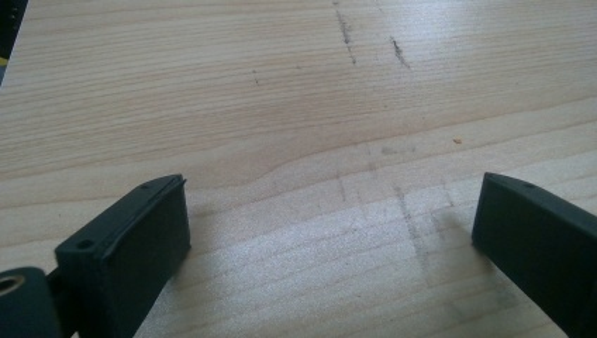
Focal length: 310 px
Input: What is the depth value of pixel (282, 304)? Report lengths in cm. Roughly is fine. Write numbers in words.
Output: nine centimetres
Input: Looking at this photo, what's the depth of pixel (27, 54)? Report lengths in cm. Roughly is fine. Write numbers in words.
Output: fourteen centimetres
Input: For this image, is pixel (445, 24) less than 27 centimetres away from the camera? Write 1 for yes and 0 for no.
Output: 1
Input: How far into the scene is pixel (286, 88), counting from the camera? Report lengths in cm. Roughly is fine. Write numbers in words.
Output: thirteen centimetres
